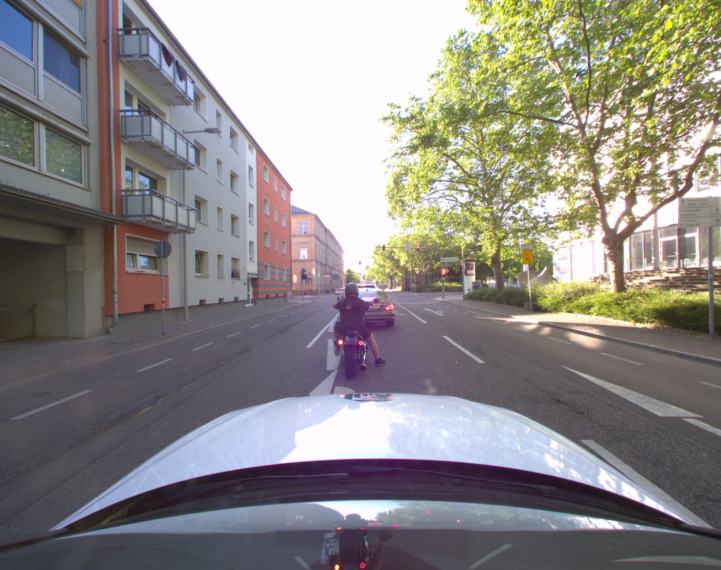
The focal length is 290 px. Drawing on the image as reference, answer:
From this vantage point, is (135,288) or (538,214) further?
(538,214)

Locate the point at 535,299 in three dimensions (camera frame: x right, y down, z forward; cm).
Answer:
(922, 75, 1510)

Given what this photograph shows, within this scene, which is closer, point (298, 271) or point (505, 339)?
point (505, 339)

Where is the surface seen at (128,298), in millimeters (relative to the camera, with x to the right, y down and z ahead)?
(-8251, 480, 10341)

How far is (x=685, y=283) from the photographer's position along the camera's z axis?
46.8ft

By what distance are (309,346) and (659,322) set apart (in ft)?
34.8

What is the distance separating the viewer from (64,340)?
8.52m

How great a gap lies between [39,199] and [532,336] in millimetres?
13173

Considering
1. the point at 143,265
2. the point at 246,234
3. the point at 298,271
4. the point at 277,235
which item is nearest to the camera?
the point at 143,265

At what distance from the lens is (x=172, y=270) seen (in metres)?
12.6

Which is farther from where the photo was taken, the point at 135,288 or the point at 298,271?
the point at 298,271

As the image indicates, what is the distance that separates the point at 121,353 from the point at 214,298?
28.4ft

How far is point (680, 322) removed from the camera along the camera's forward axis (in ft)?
26.5

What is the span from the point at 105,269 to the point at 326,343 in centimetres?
803

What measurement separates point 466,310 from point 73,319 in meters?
17.1

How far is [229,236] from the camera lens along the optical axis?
17.9 m

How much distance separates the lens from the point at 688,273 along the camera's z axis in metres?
15.1

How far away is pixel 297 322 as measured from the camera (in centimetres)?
1283

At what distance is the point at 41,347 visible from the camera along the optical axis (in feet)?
25.2

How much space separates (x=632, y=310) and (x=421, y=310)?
9.42 metres

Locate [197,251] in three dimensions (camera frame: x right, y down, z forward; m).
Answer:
(-8.43, -1.70, 14.97)

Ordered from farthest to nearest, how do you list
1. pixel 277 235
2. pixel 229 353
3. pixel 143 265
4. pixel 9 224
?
pixel 277 235 > pixel 143 265 > pixel 9 224 > pixel 229 353

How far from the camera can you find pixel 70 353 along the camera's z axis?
722 centimetres
